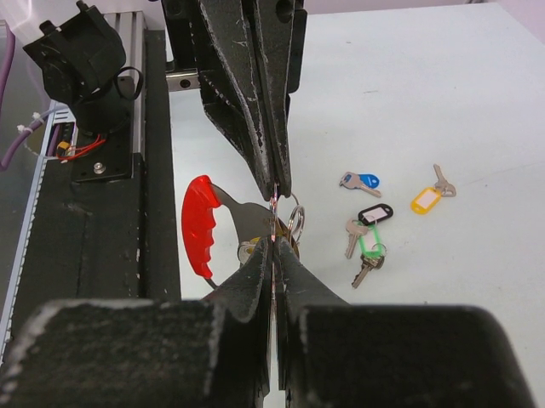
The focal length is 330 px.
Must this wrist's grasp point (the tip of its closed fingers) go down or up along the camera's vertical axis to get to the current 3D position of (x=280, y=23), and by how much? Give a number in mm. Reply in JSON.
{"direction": "up", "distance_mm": 95}

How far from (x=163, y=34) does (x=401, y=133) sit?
18.09 inches

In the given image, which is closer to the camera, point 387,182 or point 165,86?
point 387,182

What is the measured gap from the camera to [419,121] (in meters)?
0.485

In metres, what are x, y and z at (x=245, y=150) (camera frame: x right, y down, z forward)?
(-0.015, -0.027, 0.165)

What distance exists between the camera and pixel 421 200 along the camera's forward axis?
0.406 metres

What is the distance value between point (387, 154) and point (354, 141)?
4.8 cm

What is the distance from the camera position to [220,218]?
386 millimetres

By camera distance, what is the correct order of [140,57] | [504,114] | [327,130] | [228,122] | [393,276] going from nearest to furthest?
[228,122] → [393,276] → [327,130] → [504,114] → [140,57]

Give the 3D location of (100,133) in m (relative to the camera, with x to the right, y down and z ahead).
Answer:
(-0.230, -0.094, 0.431)

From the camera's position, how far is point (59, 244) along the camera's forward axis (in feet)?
1.177

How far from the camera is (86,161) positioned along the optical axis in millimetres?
415

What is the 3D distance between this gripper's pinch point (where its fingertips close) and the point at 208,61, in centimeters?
9.9

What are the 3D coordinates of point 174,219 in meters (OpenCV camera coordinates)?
(-0.118, 0.016, 0.388)

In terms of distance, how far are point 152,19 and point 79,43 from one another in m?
0.356

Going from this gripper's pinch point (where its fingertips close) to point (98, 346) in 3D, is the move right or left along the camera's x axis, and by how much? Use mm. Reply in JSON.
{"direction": "left", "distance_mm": 16}

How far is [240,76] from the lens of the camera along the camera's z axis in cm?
14.0

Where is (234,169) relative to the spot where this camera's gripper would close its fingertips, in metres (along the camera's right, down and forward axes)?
(-0.052, -0.063, 0.276)

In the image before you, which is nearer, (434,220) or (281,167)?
(281,167)

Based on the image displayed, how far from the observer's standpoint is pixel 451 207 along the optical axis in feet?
1.325

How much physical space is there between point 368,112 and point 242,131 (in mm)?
374

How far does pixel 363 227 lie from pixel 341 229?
24 mm

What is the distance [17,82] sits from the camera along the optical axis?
50.7 cm

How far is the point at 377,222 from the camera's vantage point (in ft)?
1.267

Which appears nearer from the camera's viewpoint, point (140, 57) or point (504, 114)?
point (504, 114)

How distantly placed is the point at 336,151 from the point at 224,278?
22.5 centimetres

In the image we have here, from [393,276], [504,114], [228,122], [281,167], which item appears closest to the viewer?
[281,167]
